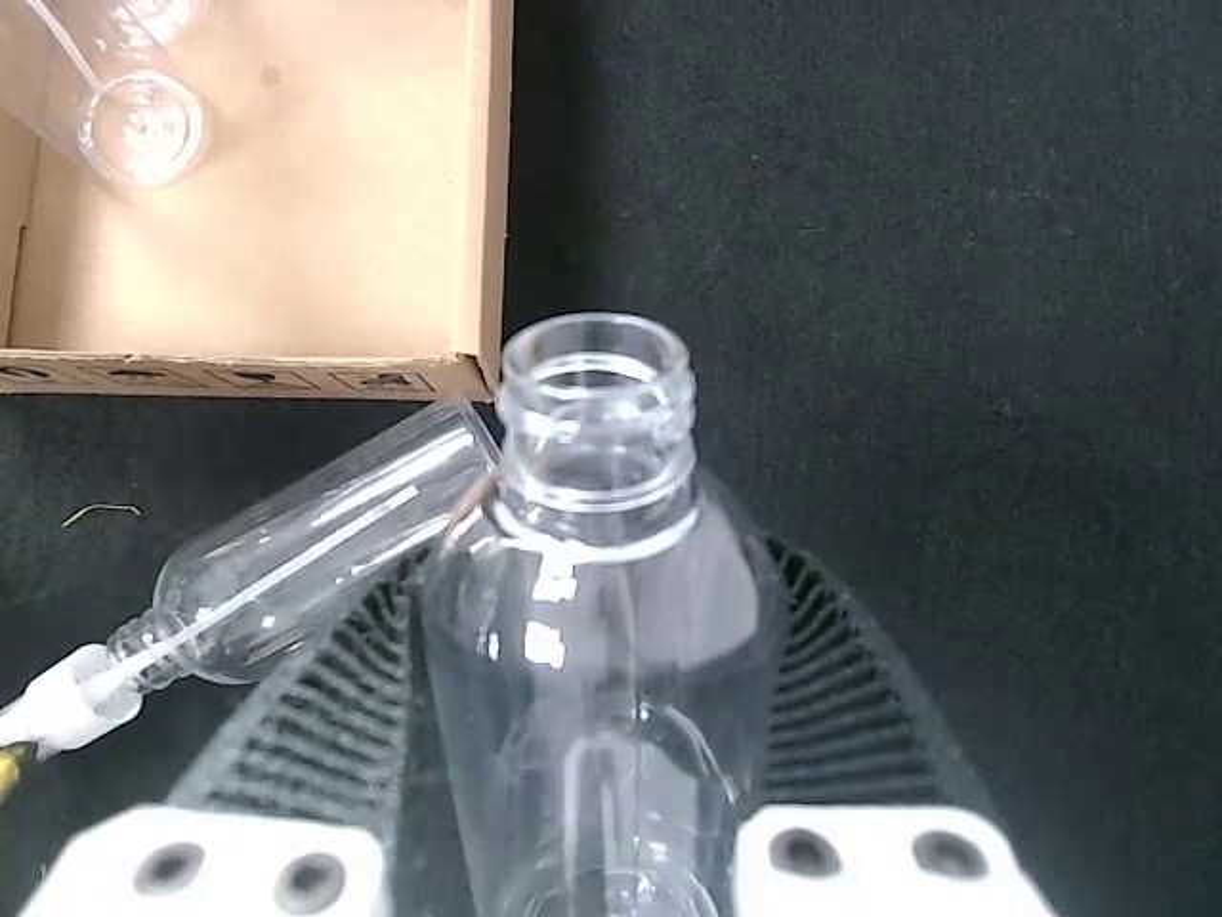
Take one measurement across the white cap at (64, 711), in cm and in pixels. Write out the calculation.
Real size ≈ 2.2 cm
Edge pixels: (40, 676), (86, 744)
Size in pixels = √((86 − 40)² + (744 − 676)²) = 82 px
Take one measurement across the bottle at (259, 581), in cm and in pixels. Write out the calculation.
Real size ≈ 14.7 cm
Edge pixels: (43, 754), (473, 411)
Size in pixels = √((473 − 43)² + (754 − 411)²) = 550 px
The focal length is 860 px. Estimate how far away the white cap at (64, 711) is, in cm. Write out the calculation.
Depth = focal length × real size / size in pixels = 860 × 2.2 / 82 = 23.1 cm
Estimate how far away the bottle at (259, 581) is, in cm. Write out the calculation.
Depth = focal length × real size / size in pixels = 860 × 14.7 / 550 = 23.0 cm
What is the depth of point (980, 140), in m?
0.270
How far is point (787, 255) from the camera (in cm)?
26.4
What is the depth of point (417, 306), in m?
0.265
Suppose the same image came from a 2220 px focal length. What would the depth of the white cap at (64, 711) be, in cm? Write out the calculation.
Depth = focal length × real size / size in pixels = 2220 × 2.2 / 82 = 59.6 cm
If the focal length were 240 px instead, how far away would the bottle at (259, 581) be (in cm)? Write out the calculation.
Depth = focal length × real size / size in pixels = 240 × 14.7 / 550 = 6.4 cm
